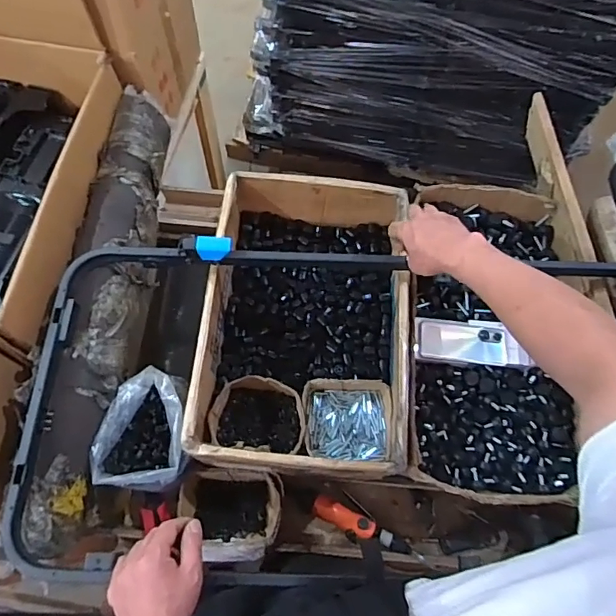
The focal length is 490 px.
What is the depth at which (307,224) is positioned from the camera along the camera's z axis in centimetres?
104.8

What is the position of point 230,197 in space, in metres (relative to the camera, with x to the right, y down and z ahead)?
(-0.143, -0.204, 0.903)

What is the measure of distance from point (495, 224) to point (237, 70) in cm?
168.5

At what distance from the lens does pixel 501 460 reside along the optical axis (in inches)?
33.05

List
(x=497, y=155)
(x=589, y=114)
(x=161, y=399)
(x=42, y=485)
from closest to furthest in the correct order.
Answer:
(x=42, y=485), (x=161, y=399), (x=589, y=114), (x=497, y=155)

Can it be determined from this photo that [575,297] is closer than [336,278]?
Yes

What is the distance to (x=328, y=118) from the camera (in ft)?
5.378

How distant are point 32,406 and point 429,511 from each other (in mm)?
690

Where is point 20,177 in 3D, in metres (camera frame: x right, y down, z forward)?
(-0.557, -0.253, 0.947)

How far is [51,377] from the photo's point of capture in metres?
0.730

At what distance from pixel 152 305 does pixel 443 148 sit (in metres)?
1.272

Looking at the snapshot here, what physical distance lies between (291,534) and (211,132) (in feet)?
3.763

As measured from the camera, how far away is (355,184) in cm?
91.5

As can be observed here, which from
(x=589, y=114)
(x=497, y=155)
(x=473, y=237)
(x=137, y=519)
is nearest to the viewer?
(x=473, y=237)

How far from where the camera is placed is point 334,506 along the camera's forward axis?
0.881 meters

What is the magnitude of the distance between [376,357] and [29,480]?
587 millimetres

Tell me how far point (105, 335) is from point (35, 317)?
0.112 m

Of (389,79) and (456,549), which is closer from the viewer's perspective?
(456,549)

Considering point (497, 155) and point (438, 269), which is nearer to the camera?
point (438, 269)

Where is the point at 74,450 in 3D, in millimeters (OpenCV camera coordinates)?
(-378, 231, 791)

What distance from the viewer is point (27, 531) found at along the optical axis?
67.0 centimetres

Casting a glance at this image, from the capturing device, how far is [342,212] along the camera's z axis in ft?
3.378

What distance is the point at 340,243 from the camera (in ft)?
3.354
